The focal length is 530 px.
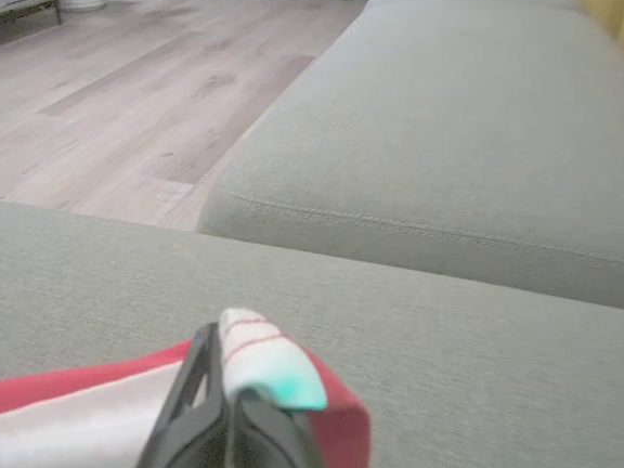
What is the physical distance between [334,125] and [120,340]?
1.450 feet

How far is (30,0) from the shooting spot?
254.9cm

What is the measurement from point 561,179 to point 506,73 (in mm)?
329

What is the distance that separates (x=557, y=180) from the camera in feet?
1.91

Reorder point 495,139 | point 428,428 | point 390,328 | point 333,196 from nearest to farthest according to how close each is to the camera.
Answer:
point 428,428, point 390,328, point 333,196, point 495,139

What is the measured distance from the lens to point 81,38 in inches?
100.67

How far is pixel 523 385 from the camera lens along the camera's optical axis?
30.6 centimetres

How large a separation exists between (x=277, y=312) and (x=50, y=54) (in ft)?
7.86

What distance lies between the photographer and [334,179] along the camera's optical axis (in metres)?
0.58

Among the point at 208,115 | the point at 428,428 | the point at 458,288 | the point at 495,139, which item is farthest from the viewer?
the point at 208,115

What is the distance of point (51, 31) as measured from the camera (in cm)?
267.0

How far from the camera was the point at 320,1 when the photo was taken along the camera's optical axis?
10.901 ft

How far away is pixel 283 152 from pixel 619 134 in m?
0.40

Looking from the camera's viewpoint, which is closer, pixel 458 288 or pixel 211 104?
pixel 458 288

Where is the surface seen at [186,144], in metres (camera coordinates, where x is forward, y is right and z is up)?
(1.511, -0.355, 0.253)

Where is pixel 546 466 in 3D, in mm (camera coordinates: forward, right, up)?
(259, 110, -110)

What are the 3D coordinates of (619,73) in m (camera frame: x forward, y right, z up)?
(0.925, 0.467, 0.244)

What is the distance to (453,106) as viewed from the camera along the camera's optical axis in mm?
717

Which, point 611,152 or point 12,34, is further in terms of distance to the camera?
point 12,34

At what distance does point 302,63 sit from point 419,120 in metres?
1.65

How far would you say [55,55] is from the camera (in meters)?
2.28

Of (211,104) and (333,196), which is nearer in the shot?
(333,196)

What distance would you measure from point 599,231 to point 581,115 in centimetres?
25.9
